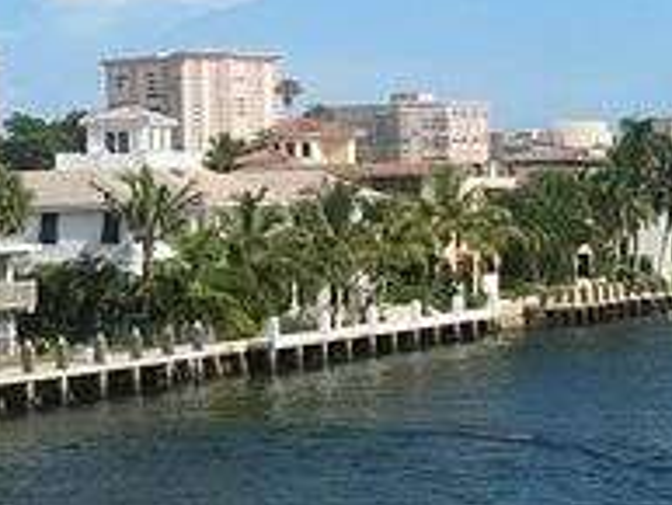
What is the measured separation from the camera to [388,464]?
71.3 metres

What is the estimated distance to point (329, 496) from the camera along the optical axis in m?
64.4

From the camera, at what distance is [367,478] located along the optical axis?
68141mm

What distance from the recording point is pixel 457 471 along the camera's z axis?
229 ft

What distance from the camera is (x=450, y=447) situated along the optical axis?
7595 cm

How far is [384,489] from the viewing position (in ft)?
216

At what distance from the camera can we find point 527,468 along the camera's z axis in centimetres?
7103

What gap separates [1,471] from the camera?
69070 millimetres
